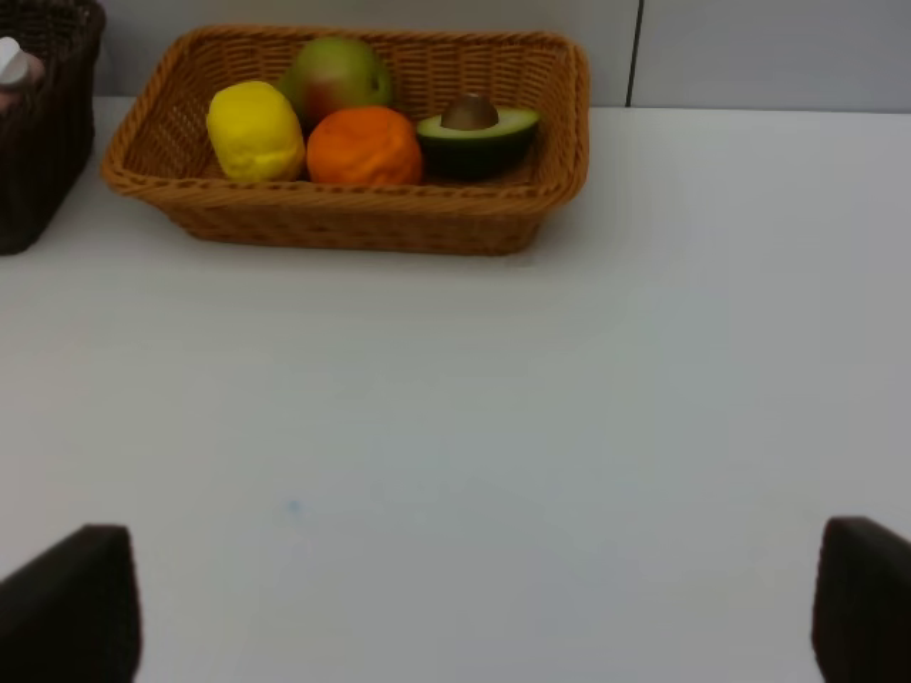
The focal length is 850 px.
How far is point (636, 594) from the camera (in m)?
0.40
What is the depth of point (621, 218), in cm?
58.6
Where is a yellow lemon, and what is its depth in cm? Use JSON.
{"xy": [251, 121], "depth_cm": 54.7}
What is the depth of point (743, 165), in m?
0.62
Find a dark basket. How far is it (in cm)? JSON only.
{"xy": [49, 131], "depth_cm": 55.6}
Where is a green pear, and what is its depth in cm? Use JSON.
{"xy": [336, 74], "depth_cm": 56.7}
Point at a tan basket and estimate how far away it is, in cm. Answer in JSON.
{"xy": [160, 160], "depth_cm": 57.0}
